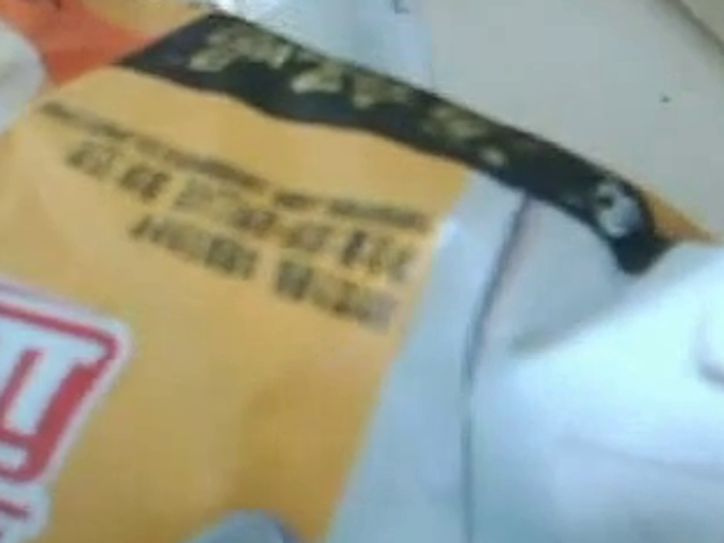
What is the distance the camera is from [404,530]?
0.076m

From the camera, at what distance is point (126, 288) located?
3.20 inches

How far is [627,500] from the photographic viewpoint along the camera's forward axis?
0.078 metres

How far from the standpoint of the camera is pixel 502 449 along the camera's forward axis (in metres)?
0.076

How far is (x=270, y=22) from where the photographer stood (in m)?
0.148

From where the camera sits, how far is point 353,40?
150 mm

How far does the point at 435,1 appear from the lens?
0.197 metres

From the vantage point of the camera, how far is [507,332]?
0.252ft

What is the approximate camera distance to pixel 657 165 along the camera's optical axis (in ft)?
0.610

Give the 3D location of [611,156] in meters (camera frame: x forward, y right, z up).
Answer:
(0.187, 0.039, 0.018)
